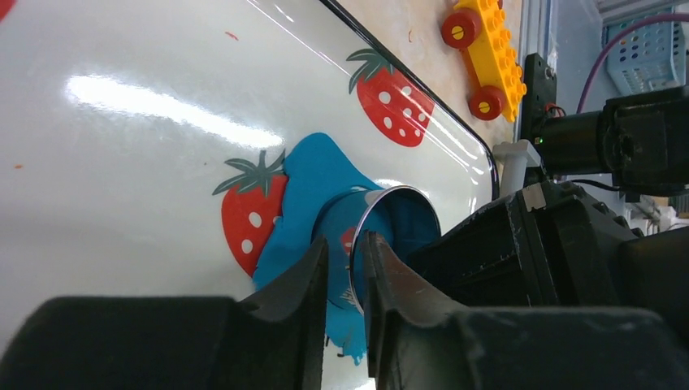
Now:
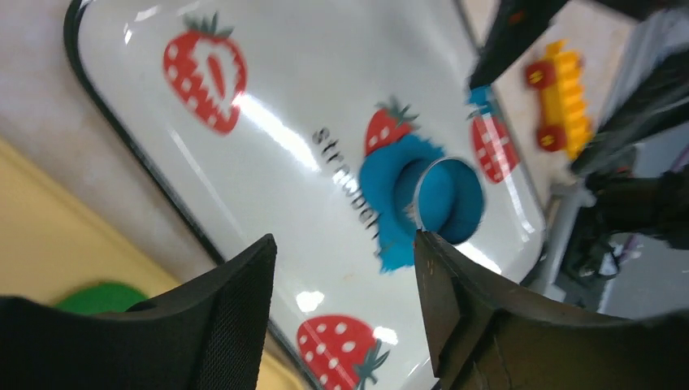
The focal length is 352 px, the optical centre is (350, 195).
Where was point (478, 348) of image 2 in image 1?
on the gripper
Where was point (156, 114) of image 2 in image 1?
out of view
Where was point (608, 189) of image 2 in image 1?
[544, 135]
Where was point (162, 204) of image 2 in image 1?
out of view
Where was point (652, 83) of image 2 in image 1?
moved
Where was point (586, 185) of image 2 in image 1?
[523, 137]
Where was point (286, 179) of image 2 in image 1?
hidden
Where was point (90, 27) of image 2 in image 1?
out of view
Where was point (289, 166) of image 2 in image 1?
hidden
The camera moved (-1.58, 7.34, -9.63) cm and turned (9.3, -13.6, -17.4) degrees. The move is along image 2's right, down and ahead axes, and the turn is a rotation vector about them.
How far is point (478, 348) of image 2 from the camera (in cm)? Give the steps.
Match in image 1: it moves with the camera, so can't triangulate
Depth by eye ≈ 8.2 cm
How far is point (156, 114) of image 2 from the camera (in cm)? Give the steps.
Match in image 1: out of view, so can't triangulate
Depth by eye ≈ 19.6 cm
